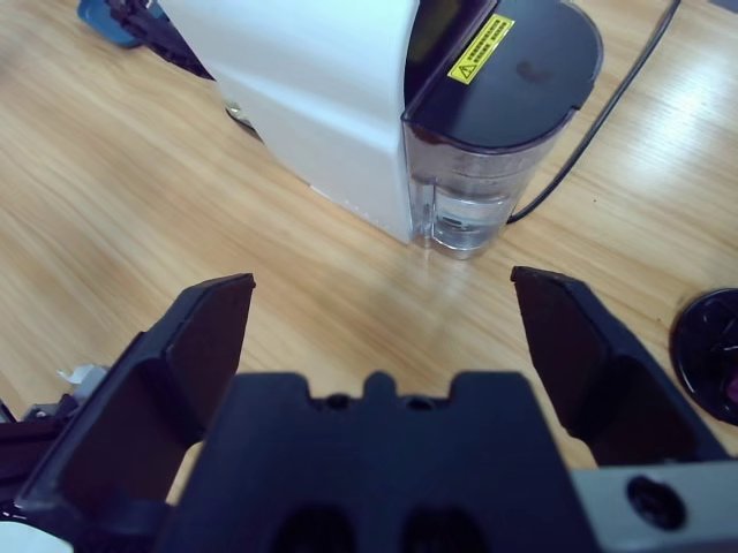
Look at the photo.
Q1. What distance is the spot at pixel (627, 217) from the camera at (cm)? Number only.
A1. 31.4

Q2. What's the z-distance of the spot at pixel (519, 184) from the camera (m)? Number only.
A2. 0.208

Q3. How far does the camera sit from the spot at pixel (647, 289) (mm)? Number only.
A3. 297

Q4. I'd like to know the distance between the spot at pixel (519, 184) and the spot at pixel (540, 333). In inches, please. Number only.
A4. 5.3

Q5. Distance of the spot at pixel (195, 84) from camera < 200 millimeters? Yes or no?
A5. No.

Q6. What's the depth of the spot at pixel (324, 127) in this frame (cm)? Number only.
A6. 22.2

